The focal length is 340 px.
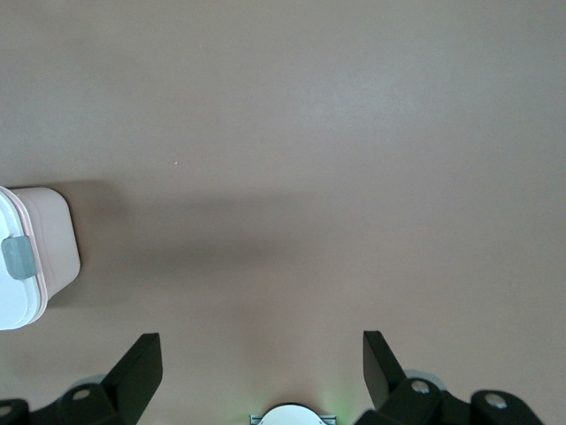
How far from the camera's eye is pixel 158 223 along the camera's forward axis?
661 mm

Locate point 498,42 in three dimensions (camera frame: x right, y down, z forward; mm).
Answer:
(351, -283, 558)

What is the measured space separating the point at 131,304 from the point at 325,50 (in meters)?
0.61

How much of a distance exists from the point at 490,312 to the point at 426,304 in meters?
0.12

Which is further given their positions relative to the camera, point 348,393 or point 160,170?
point 348,393

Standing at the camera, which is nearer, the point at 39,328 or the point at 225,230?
the point at 225,230

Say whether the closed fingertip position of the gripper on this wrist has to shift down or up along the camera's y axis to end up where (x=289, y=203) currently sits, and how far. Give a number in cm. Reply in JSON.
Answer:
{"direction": "up", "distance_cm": 8.0}

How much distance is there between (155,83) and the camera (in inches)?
23.88

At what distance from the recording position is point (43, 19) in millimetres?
595

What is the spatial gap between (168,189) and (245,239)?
17.3cm

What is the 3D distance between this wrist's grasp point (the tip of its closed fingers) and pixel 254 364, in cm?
60.7

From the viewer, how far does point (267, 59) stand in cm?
58.6

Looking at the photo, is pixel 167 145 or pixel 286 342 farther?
pixel 286 342

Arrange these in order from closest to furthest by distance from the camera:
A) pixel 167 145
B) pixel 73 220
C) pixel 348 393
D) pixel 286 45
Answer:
pixel 286 45, pixel 167 145, pixel 73 220, pixel 348 393

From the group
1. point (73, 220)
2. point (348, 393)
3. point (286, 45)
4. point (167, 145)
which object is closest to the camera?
point (286, 45)

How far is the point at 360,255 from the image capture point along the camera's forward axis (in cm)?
64.9

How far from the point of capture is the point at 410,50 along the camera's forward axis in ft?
1.87

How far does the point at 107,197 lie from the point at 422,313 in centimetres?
65.2

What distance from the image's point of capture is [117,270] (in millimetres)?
688

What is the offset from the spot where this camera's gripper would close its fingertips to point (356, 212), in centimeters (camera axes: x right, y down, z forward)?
(14.3, -6.2, 46.9)

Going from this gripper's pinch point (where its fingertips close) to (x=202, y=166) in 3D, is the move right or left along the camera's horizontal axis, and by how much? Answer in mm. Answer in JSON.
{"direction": "left", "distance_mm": 143}

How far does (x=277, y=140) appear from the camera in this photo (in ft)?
2.01

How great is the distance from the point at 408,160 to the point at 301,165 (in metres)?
0.19

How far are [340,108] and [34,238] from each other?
1.778 feet

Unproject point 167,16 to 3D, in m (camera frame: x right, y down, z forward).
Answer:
(-0.201, -0.338, 0.581)

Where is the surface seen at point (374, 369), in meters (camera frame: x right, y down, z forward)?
(0.034, 0.060, 0.131)

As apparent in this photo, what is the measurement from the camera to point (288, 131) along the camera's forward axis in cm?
60.9
